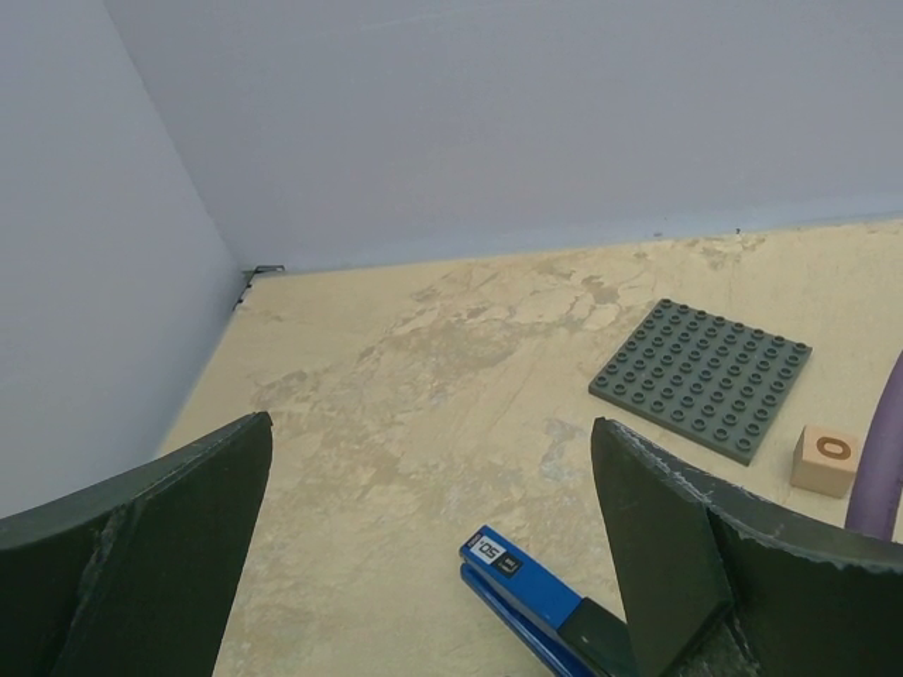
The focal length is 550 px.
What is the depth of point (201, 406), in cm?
51.5
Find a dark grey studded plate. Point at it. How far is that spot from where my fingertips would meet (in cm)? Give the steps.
Where the fingertips would meet: at (429, 433), depth: about 14.8 cm
Dark grey studded plate: at (710, 377), depth: about 42.5 cm
Forward = object depth - fingertip depth = 42.5 - 14.8 = 27.7 cm
Right of the fingertips: about 20.2 cm
Down from the fingertips: about 0.2 cm
Distance = sqrt(forward^2 + right^2 + down^2) = sqrt(27.7^2 + 20.2^2 + 0.2^2) = 34.3 cm
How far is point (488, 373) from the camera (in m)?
0.483
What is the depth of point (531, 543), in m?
0.363
